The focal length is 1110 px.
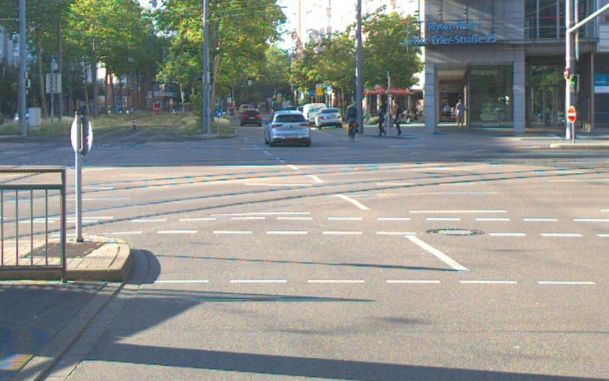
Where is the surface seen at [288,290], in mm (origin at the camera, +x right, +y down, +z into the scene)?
(-141, 816, 9695)

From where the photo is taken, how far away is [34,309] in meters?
8.62

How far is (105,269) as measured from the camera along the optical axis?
10.3 meters

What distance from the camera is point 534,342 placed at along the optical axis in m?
7.64

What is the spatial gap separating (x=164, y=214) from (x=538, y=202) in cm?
614

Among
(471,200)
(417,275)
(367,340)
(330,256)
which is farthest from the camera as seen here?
(471,200)

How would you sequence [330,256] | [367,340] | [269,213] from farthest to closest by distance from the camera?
[269,213] > [330,256] > [367,340]

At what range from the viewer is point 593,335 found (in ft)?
25.5

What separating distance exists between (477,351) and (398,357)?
0.53m

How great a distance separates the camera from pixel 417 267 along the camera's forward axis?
11121 mm

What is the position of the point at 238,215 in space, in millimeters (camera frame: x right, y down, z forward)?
(-989, 344, 16659)

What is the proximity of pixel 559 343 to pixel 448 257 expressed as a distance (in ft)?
14.2

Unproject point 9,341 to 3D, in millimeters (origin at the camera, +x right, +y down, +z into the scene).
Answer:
(-1952, 951, 7488)

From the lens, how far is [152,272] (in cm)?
1065

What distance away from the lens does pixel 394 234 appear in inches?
547

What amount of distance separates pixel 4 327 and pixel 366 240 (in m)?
6.09

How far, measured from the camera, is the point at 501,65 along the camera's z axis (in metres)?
67.9

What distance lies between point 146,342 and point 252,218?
839 cm

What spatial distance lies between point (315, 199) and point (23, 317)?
11252 millimetres

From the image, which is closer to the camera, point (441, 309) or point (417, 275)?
point (441, 309)

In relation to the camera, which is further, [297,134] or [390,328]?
[297,134]

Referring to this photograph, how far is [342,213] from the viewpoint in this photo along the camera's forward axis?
16.6m

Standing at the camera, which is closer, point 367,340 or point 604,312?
point 367,340
